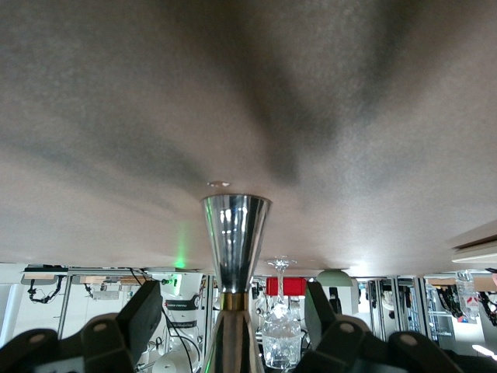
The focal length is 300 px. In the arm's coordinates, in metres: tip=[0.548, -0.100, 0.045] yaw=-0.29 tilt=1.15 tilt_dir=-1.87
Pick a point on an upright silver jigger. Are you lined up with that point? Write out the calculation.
Upright silver jigger: at (235, 232)
Spot straight below the gripper: (233, 208)
Offset right in the image: about 0.002 m
Offset up in the image: about 0.020 m (as if seen from straight overhead; perspective puts the point's pixel below the landing spot)
Image right, in the arm's axes = (cos(yaw), sin(yaw)) = (cos(-0.29), sin(-0.29)) = (0.958, -0.286)
Image up, in the arm's axes = (-sin(yaw), cos(yaw)) = (0.286, 0.958)
Move = offset right * image right + offset up * image up = 0.002 * (0.958, -0.286) + 0.020 * (0.286, 0.958) = (0.008, 0.019) m
Target = tip + move = (0.548, -0.100) + (0.008, 0.019) = (0.556, -0.081) m
Distance to move = sqrt(0.008^2 + 0.019^2) = 0.021 m
Lined up (within 0.02 m)? 0.021 >= 0.02, so no
